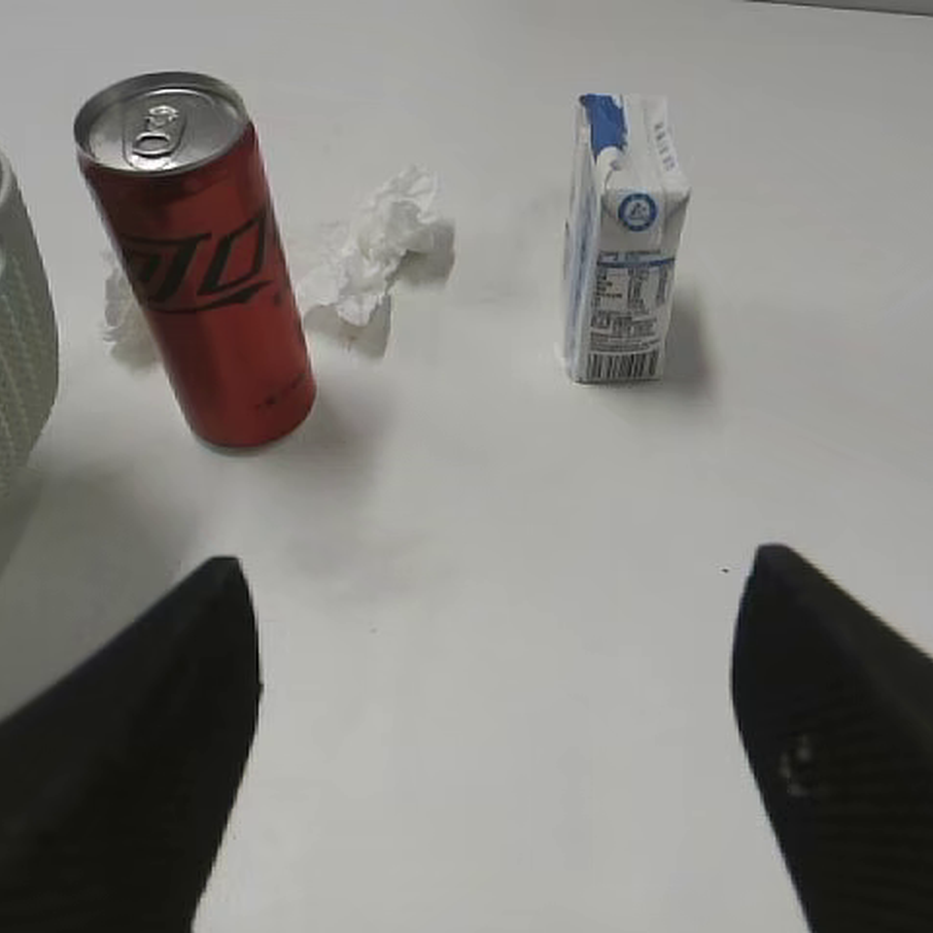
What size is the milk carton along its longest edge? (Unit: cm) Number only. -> 11.5
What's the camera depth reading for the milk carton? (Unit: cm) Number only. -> 34.3
